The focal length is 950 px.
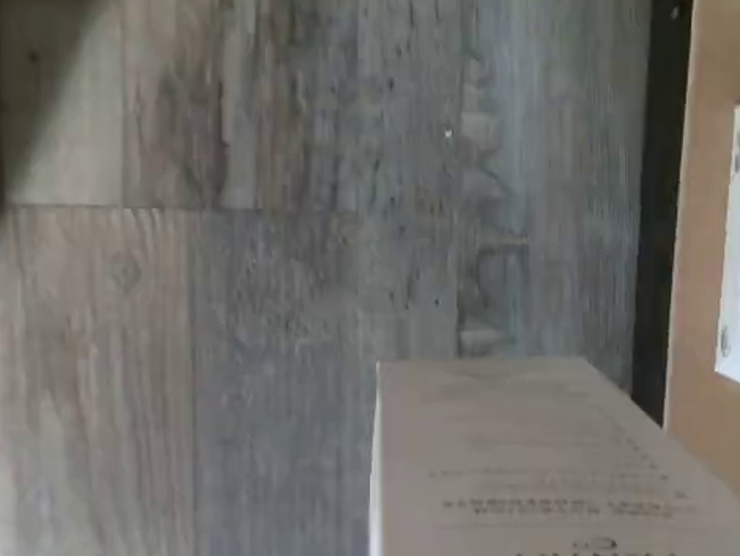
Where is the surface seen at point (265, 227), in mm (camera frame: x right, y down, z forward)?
(-55, -27, 503)

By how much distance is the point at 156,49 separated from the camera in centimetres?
49.5

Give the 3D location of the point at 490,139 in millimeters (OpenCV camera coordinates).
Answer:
(63, -72, 500)

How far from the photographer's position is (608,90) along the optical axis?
499mm

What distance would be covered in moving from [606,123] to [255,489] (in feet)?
0.885

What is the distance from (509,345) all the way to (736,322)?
0.130 metres

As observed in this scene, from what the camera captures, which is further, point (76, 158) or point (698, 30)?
point (76, 158)

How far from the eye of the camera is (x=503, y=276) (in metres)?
0.507

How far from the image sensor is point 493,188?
503 millimetres

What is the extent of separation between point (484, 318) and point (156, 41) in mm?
223

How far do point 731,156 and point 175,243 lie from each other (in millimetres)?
276

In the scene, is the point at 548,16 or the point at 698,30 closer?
the point at 698,30

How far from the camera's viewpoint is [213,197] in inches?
19.72

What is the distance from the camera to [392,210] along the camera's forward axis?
0.502 m

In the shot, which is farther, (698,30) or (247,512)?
(247,512)

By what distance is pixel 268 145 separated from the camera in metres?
0.499

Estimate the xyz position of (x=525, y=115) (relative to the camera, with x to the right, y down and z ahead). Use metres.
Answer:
(0.081, -0.084, 0.500)

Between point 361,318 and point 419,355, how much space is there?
0.037 m

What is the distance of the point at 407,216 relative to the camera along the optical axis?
50.3cm

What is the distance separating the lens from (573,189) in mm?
503

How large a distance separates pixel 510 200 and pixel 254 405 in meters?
0.176
